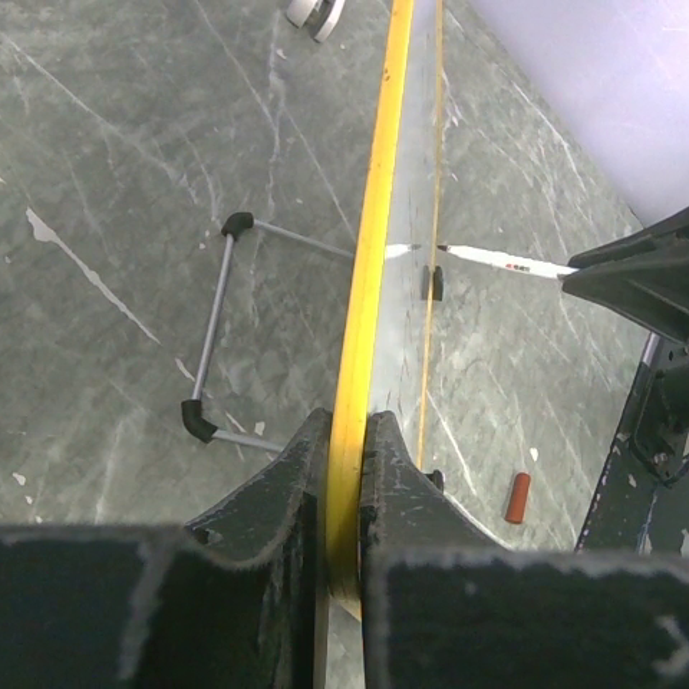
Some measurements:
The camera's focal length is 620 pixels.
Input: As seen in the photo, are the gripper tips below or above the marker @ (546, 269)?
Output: Below
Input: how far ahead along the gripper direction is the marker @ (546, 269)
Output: 20.3 cm
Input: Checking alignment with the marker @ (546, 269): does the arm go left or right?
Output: Right
